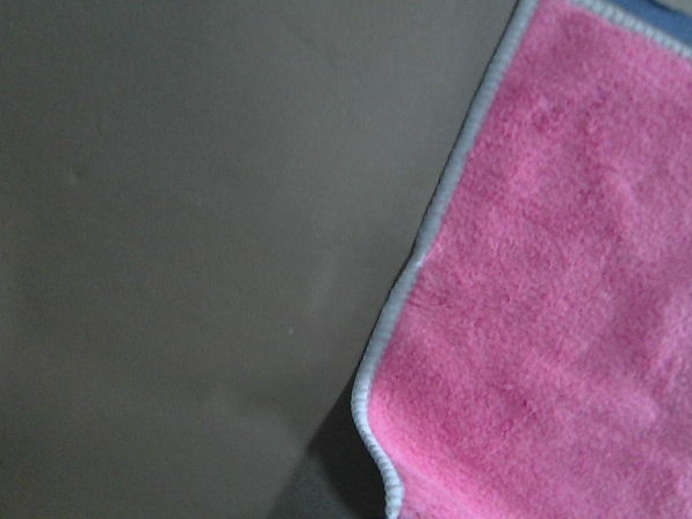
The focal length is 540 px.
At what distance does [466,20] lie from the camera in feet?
0.635

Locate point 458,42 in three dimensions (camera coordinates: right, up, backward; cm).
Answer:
(4.0, 7.8, -19.4)

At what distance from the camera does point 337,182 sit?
0.191 m

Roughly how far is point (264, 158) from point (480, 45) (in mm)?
88

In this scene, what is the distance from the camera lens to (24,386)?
0.595ft

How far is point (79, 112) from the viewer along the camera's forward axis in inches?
7.10

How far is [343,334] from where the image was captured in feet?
0.635

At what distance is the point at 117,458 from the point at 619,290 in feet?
0.626

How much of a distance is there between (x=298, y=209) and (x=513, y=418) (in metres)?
0.110

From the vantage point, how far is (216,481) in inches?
7.49

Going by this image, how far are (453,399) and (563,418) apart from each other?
44 mm

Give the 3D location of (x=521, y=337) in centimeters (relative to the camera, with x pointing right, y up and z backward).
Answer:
(6.5, -2.9, -19.9)

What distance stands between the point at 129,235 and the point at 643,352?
19.3 cm

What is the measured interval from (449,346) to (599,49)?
0.399 feet

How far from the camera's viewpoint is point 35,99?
0.178 meters

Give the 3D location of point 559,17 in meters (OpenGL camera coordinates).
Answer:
(0.078, 0.088, -0.196)

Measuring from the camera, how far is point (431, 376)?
0.642ft

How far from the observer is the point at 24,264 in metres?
0.180
